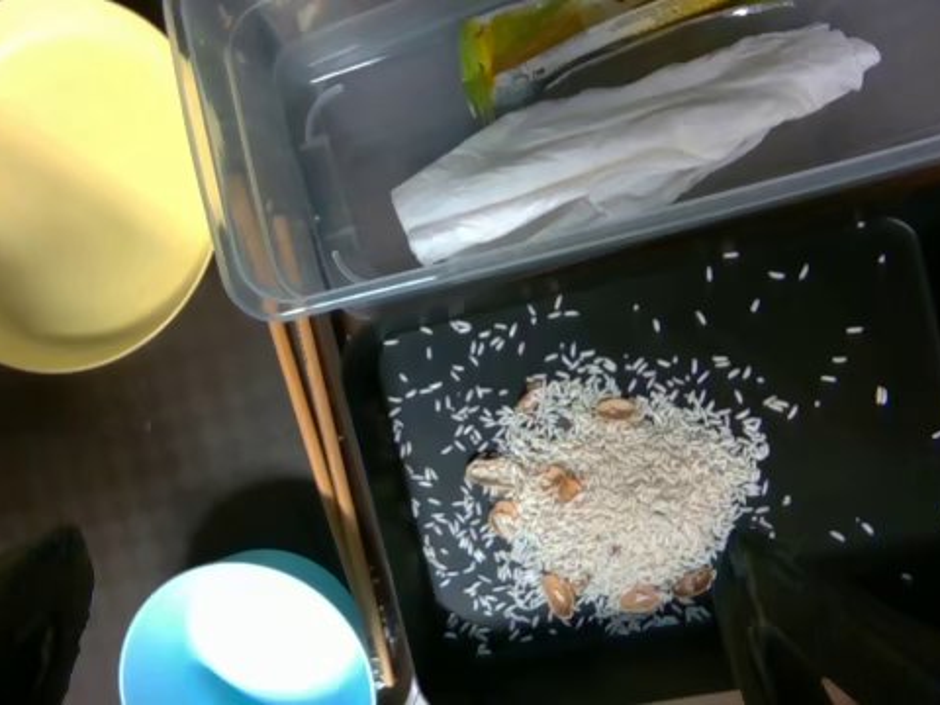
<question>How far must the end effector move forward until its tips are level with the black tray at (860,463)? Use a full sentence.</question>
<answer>Projected onto the approach axis, the distance from the fingertips to the black tray at (860,463) comes to 6.6in.</answer>
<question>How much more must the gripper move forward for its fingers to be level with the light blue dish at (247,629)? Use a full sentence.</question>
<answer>Depth-wise, along the approach, the light blue dish lies in front of the fingers by 6.6in.</answer>
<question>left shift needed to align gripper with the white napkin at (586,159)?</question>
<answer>No</answer>
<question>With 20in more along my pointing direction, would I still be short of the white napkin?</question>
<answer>No</answer>
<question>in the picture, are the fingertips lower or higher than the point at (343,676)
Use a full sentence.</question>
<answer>The fingertips are higher in the picture.</answer>
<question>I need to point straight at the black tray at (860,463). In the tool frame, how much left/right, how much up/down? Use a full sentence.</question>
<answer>The sideways and vertical offset from the gripper's axis to the black tray at (860,463) is 8.2in to the right and 3.7in down.</answer>
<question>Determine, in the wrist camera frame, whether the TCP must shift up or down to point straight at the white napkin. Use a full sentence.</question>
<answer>For the jaws to point directly at the white napkin, the camera frame direction is up.</answer>
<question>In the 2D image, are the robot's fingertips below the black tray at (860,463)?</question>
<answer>Yes.</answer>
